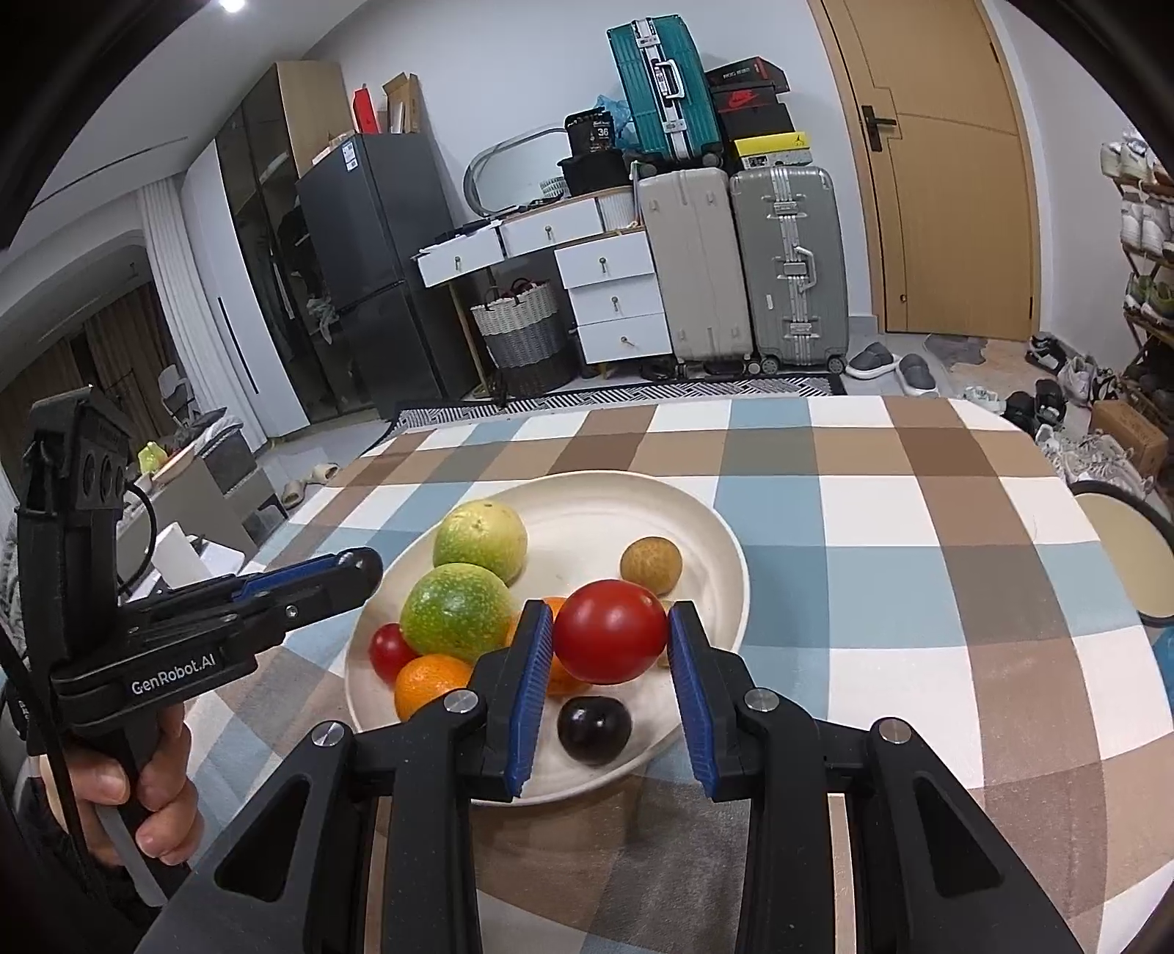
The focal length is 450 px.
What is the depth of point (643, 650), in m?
0.123
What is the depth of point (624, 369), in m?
2.148
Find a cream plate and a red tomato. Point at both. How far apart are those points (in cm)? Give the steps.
Cream plate: pixel (580, 518), depth ~ 30.5 cm
Red tomato: pixel (609, 627), depth ~ 12.3 cm
Difference in the image plane ~ 3.2 cm
Depth difference = 30.5 - 12.3 = 18.2 cm
Straight-line distance = sqrt(difference in the image plane**2 + depth difference**2) = sqrt(3.2**2 + 18.2**2) = 18.5 cm
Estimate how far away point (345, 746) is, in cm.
6.2
